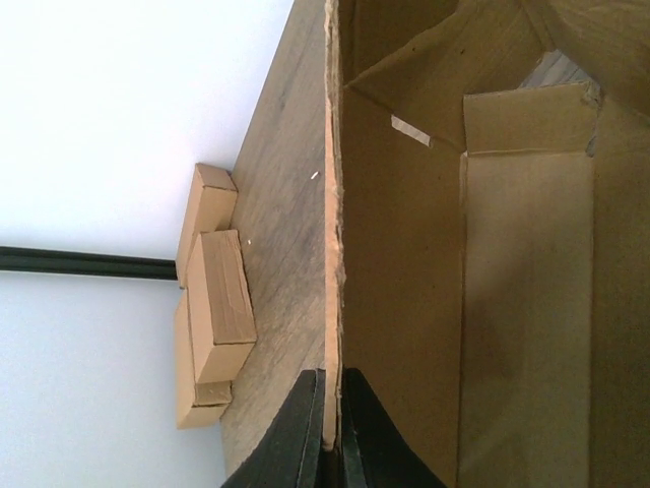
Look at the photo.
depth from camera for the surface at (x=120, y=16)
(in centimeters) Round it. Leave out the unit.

47

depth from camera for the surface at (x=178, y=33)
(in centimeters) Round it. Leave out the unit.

50

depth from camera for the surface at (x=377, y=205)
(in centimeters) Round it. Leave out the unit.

14

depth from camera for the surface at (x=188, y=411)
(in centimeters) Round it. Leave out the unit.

52

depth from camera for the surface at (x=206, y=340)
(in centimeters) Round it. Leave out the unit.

47

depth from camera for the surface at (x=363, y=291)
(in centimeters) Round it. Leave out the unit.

13

